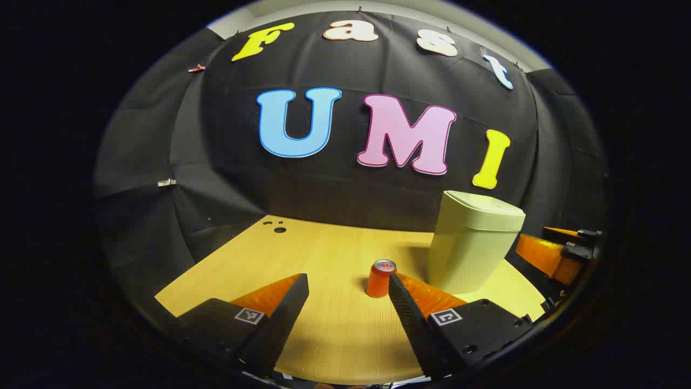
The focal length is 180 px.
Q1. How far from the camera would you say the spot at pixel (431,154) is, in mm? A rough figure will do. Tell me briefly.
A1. 568 millimeters, roughly.

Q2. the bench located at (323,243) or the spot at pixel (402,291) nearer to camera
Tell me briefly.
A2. The spot at pixel (402,291) is nearer the lens.

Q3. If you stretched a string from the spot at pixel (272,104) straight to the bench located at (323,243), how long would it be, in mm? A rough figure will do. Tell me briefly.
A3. Looks like 644 millimeters.

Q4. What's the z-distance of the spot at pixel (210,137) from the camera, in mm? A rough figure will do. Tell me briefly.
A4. Depth: 582 millimeters.

